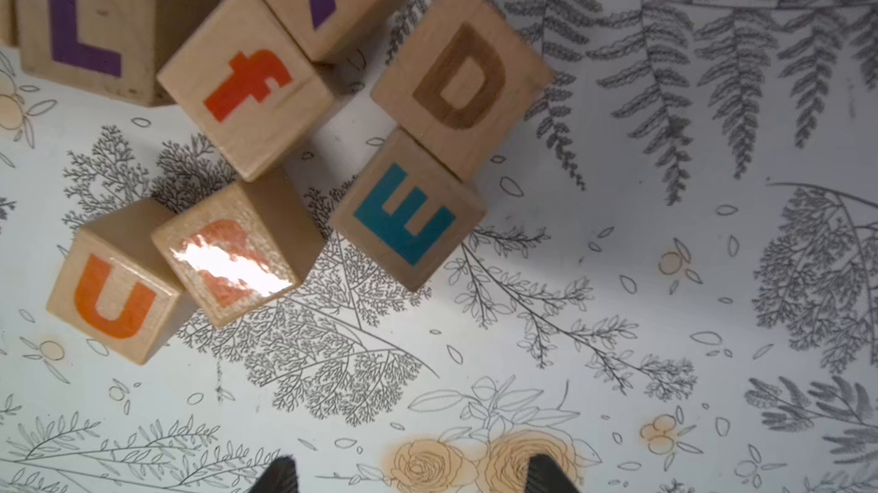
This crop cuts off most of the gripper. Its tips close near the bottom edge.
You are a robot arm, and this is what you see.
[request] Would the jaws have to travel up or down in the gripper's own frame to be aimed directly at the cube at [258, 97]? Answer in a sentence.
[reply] Move up.
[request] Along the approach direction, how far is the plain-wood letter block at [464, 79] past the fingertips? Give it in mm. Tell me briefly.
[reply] About 34 millimeters along the axis.
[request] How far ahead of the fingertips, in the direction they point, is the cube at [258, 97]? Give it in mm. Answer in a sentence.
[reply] It's 34 millimeters.
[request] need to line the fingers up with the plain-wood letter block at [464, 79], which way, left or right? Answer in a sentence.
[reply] For the plain-wood letter block at [464, 79], it's right.
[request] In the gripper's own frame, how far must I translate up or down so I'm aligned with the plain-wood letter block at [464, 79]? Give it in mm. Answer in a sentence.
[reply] It's 77 millimeters up in the gripper's frame.
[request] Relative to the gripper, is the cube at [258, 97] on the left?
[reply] Yes
